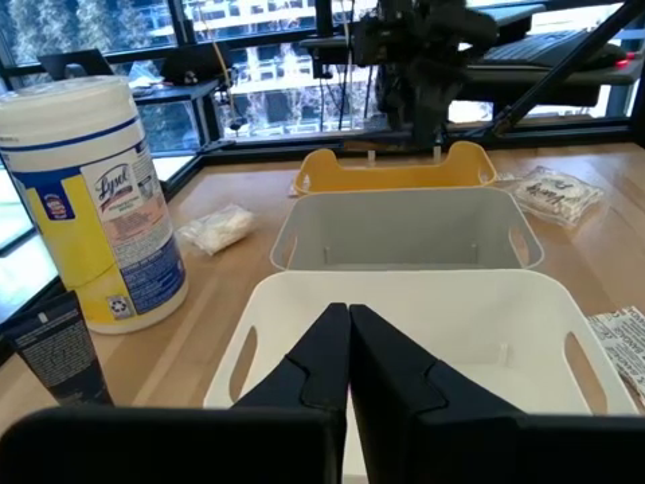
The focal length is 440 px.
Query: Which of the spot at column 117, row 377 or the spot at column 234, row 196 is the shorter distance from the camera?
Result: the spot at column 117, row 377
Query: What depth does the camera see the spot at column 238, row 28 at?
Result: 315 cm
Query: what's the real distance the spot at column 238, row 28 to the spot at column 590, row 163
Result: 306 cm
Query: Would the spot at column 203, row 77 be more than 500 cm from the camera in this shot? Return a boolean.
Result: false
